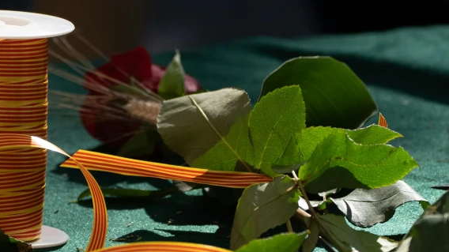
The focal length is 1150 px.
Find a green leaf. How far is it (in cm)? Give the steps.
Pixel: (318, 134)
Opposite edges: (273, 166), (401, 134)
Size in the image = √((401 − 273)² + (166 − 134)²) = 132 px
Physical size ≈ 7.1 cm
Depth = focal length × physical size ÷ size in the image = 1150 × 7.1 ÷ 132 = 61.9 cm
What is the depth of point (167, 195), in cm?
76.6
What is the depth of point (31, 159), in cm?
65.0
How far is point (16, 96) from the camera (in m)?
0.637
